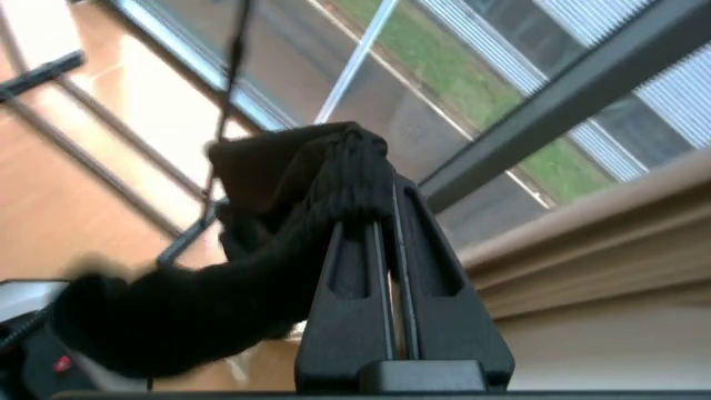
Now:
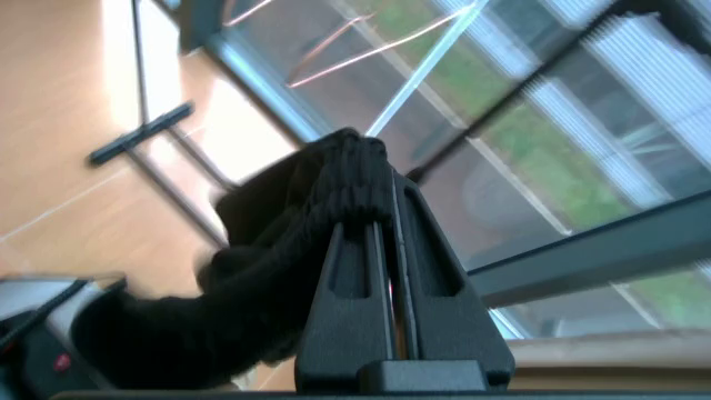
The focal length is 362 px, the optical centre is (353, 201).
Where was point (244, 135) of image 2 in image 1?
[142, 84]
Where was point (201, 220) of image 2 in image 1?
[99, 166]
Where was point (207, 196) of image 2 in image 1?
[103, 143]
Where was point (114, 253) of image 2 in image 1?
[1, 201]
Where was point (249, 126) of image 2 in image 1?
[147, 75]
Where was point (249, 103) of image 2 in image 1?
[146, 54]
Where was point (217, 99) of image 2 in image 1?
[109, 50]
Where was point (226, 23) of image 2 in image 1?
out of view
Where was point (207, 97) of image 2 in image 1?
[101, 45]
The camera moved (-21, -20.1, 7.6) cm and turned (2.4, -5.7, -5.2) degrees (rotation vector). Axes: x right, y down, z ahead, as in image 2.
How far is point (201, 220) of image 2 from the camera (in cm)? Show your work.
In image 1: (99, 166)
Lens distortion: small
Without the rotation = (99, 166) rotated by (-2.4, 5.7, 5.2) degrees = (153, 163)
Parallax in y = 163 − 220 = -57 px
Pixels from centre = 163 − 201 = -38 px
Depth = (focal length × move down − pixels from centre × move ahead) / parallax = (362 × (-20.1) − (-38) × 7.6) / (-57) = (-7276.2 − (-288.8)) / (-57) = -6987.4 / (-57) = 122.6 cm
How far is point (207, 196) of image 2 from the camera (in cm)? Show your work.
In image 1: (103, 143)
Lens distortion: small
Without the rotation = (103, 143) rotated by (-2.4, 5.7, 5.2) degrees = (159, 142)
Parallax in y = 142 − 196 = -54 px
Pixels from centre = 142 − 201 = -59 px
Depth = (focal length × move down − pixels from centre × move ahead) / parallax = (362 × (-20.1) − (-59) × 7.6) / (-54) = (-7276.2 − (-448.4)) / (-54) = -6827.8 / (-54) = 126.4 cm
